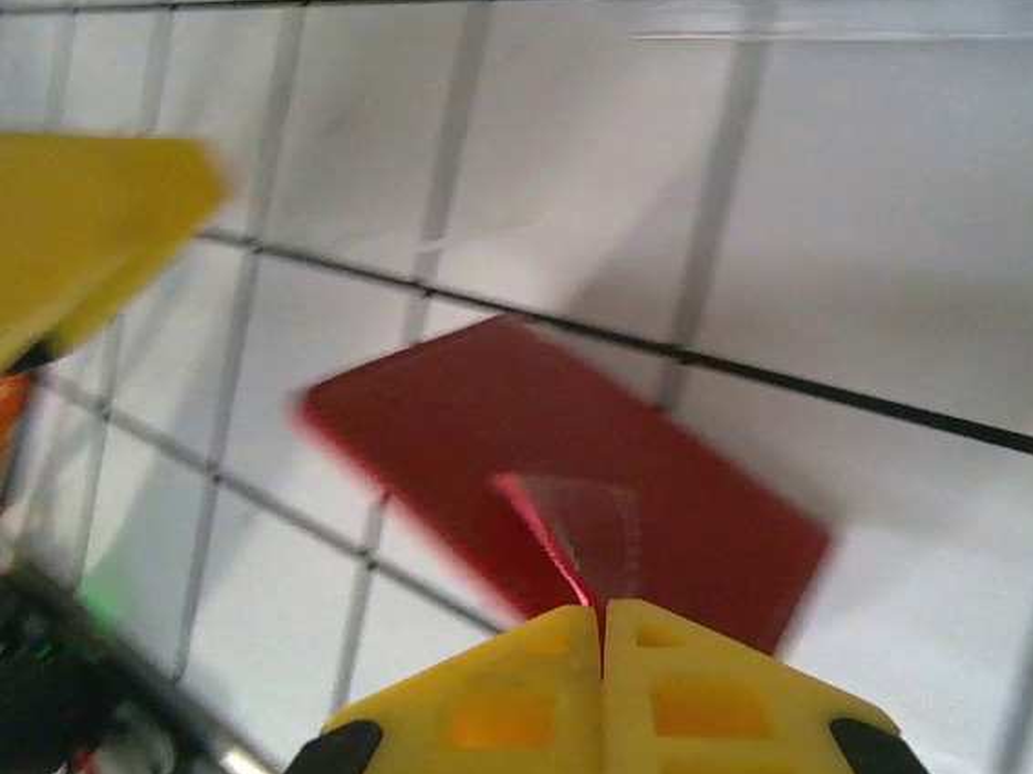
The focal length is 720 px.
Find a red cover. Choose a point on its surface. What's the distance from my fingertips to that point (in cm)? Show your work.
Where the fingertips would meet: pixel (599, 646), depth ≈ 9.3 cm
Red cover: pixel (493, 431), depth ≈ 15.2 cm
Ahead = object depth - fingertip depth = 15.2 - 9.3 = 5.9 cm
Right of the fingertips ≈ -2.1 cm
Down from the fingertips ≈ -2.4 cm
Straight-line distance = √(ahead² + right² + down²) = √(5.9² + (-2.1)² + (-2.4)²) = 6.7 cm
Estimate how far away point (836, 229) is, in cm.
17.9
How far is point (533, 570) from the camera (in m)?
0.12
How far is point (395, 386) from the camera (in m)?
0.15
